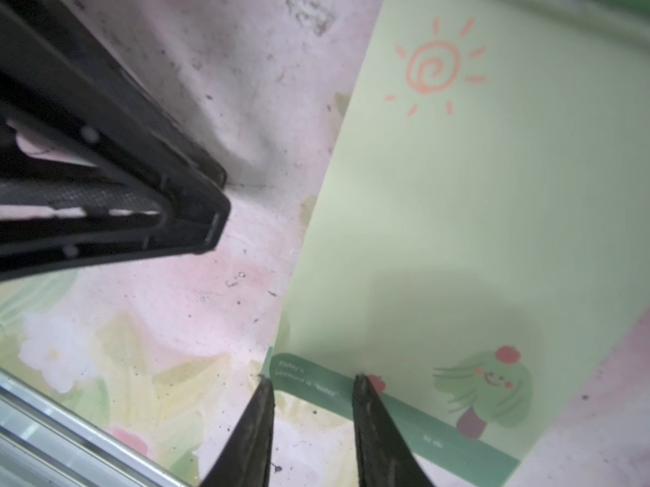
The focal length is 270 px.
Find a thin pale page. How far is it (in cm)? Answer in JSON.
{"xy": [570, 207], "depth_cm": 6.8}
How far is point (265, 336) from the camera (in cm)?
11.0
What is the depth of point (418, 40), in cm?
6.8
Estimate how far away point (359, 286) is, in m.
0.083
